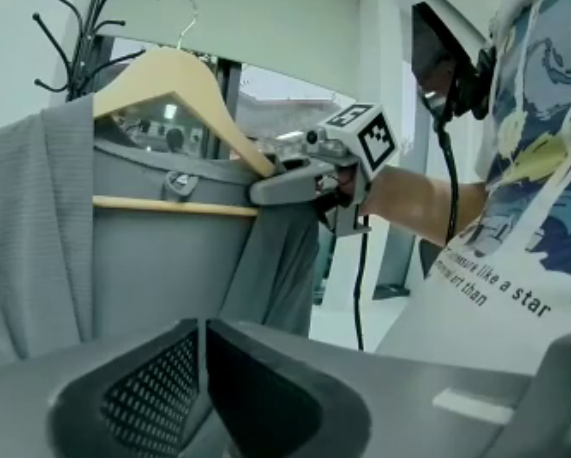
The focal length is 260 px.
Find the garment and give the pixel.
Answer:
(14, 249)

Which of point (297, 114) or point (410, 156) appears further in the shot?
point (410, 156)

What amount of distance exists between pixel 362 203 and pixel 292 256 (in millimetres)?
122

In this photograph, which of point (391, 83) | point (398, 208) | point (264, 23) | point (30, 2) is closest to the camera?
point (398, 208)

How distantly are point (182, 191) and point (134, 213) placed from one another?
0.052 meters

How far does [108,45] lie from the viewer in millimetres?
858

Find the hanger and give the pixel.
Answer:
[167,88]

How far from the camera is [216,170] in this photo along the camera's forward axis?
0.865 feet

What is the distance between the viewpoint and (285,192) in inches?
11.46

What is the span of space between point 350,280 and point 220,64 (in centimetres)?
137.1

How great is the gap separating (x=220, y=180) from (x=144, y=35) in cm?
115.0

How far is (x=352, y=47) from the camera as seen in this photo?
4.612 feet

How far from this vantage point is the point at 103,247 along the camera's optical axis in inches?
7.99

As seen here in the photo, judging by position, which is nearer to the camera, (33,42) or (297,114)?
(33,42)

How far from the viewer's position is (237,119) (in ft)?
4.135

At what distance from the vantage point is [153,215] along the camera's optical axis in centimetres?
22.7

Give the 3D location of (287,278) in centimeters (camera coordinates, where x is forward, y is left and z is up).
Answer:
(34.1, -0.3, -6.4)

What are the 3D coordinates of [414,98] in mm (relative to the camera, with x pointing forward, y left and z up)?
(1918, -1063, 975)

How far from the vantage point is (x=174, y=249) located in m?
0.245
